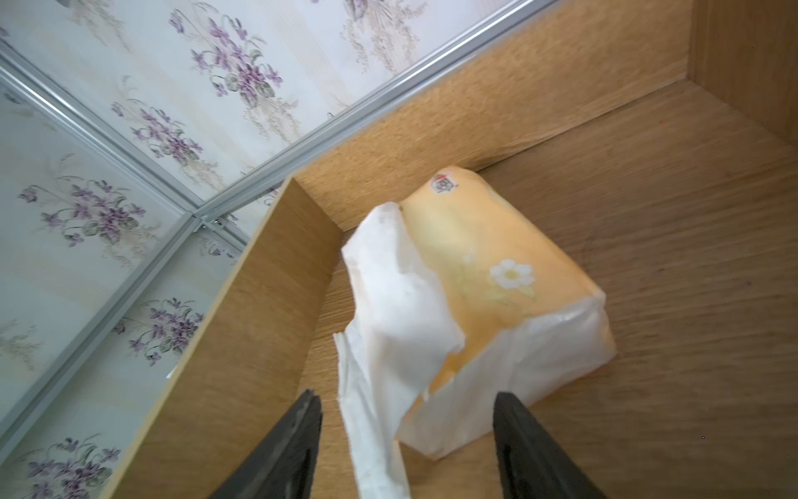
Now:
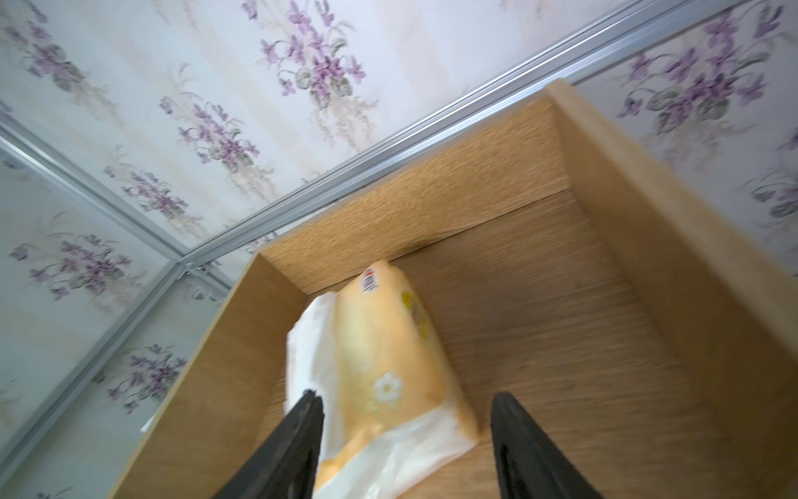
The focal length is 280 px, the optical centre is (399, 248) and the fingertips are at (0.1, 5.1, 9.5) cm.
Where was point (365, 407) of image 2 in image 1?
[485, 296]
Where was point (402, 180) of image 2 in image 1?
[474, 70]
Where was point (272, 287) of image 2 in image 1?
[307, 216]
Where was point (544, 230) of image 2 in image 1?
[657, 126]
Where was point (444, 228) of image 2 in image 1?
[516, 140]
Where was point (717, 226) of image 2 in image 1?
out of view
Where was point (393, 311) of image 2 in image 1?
[489, 202]
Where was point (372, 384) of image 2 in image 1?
[486, 273]
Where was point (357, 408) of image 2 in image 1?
[471, 298]
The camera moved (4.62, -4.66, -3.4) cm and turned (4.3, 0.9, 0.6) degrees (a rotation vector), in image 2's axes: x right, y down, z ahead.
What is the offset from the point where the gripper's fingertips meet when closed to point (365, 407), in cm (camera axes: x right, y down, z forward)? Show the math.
In image 1: (485, 296)
Lens distortion: small
Without the rotation = (485, 296) rotated by (-4.3, -0.9, -0.6) degrees = (482, 317)
Disparity in x = 482 − 365 = 117 px
Pixels from centre = 482 − 399 = 83 px
Depth = (focal length × move right − pixels from centre × move ahead) ÷ disparity = (280 × 4.62 − 83 × (-3.4)) ÷ 117 = (1293.6 − (-282.2)) ÷ 117 = 1575.8 ÷ 117 = 13.5 cm
Right of the camera ≈ -1.6 cm
Down from the camera ≈ 7.2 cm
Offset = (right, down, depth) − fingertips = (-1.6, 7.2, 13.5) − (0.1, 5.1, 9.5) = (-1.7, 2.1, 4.0) cm
Between the fingers? no
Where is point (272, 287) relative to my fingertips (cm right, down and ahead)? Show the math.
In image 1: (307, 216)
Lens distortion: small, but non-square pixels can throw off triangulation
Estimated depth ≈ 30.3 cm
Right of the camera ≈ -13.8 cm
Down from the camera ≈ 3.9 cm
Offset = (right, down, depth) − fingertips = (-13.8, 3.9, 30.3) − (0.1, 5.1, 9.5) = (-13.9, -1.2, 20.8) cm
Between the fingers? no
